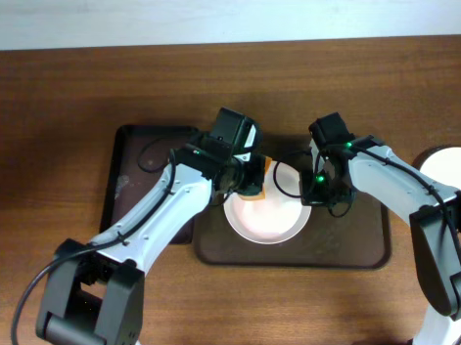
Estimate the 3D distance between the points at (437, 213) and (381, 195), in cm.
13.2
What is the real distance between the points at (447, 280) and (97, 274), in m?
0.38
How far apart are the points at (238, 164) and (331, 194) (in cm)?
18.9
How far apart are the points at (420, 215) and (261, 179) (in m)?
0.33
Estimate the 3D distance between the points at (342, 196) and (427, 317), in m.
0.29
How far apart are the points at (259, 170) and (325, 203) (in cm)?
15.5
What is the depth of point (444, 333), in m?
0.58
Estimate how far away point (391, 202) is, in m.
0.59
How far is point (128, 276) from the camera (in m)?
0.44
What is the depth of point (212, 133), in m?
0.67
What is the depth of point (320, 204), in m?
0.85
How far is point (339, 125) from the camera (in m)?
0.75
